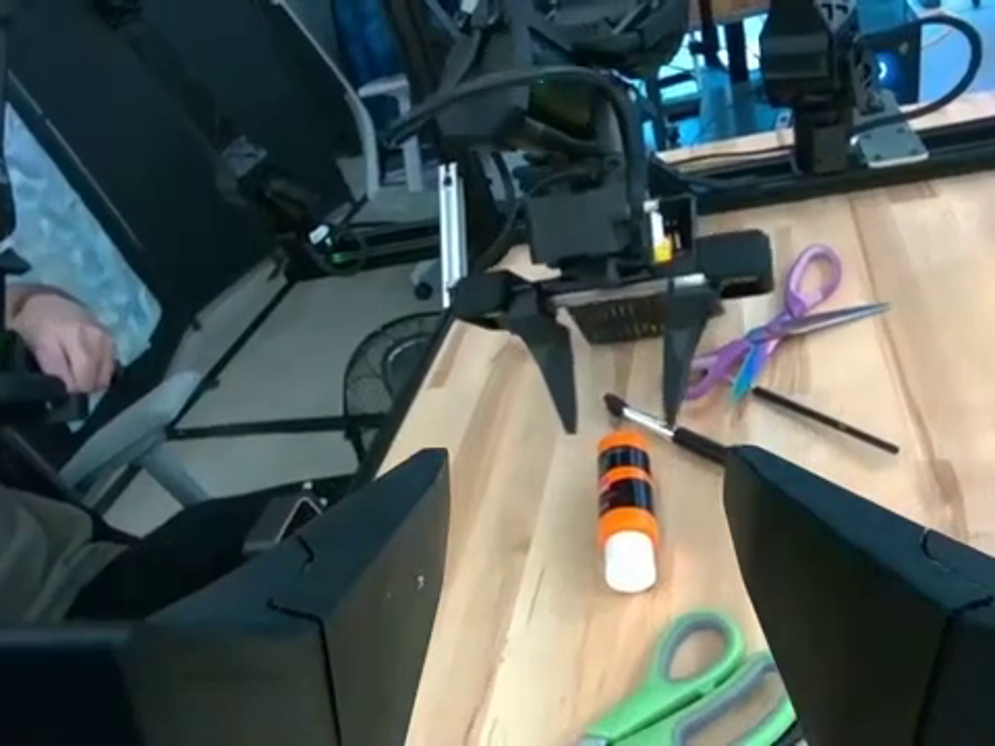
(1) If you crop this photo a little at a time from the bottom edge, which of the white cap at column 629, row 548 or the purple scissors gets cut off first?
Solution: the white cap
(2) As the camera sees it, are both 'the gripper isn't right of the purple scissors' and 'the purple scissors isn't left of the gripper' true?
Solution: yes
(3) Scanning this photo from top to bottom, which do you reach first, the purple scissors or the white cap at column 629, row 548?
Solution: the purple scissors
